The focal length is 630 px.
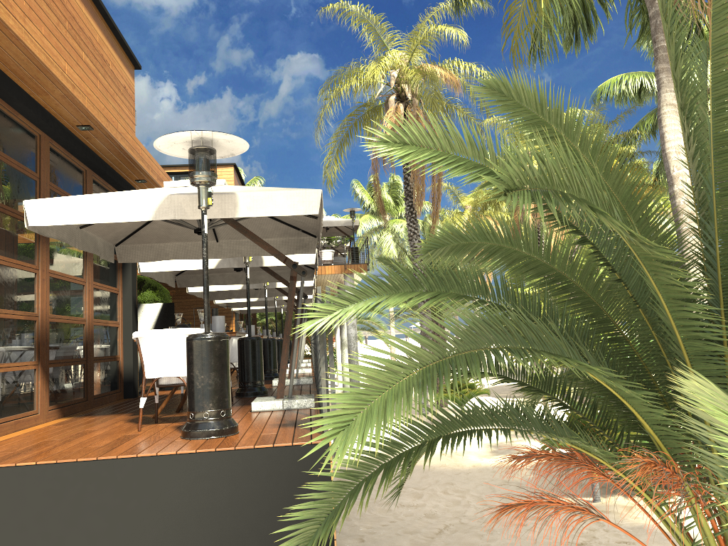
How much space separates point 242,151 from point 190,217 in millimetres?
712

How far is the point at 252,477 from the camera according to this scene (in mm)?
3880

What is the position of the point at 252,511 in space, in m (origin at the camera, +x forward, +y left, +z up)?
(3.85, 0.68, -1.53)

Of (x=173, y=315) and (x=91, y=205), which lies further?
(x=173, y=315)

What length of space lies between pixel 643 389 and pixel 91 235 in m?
5.41

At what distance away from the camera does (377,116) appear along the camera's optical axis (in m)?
21.4

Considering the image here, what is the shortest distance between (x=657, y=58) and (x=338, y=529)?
928 centimetres

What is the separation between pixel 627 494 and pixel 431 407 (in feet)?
7.73

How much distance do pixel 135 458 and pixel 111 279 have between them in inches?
197

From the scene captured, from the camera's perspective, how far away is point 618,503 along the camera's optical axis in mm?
8636

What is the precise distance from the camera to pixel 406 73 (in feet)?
60.8

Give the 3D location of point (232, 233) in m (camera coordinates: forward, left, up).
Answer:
(7.36, 1.54, 0.32)

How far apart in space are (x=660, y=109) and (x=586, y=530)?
7080 millimetres

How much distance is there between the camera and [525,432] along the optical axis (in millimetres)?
3445

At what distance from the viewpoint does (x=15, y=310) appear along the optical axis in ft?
18.2

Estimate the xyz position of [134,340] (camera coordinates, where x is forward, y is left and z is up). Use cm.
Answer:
(562, 204, -71)

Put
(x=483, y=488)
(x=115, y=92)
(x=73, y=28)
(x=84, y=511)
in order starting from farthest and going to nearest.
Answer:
(x=483, y=488) → (x=115, y=92) → (x=73, y=28) → (x=84, y=511)

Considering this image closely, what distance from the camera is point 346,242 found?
89.6 ft

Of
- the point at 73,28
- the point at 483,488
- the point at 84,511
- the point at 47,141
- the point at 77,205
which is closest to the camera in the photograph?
the point at 84,511

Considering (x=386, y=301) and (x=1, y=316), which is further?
(x=1, y=316)

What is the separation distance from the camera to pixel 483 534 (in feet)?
24.8

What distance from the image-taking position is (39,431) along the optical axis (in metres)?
5.36

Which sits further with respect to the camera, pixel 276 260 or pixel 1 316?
pixel 276 260
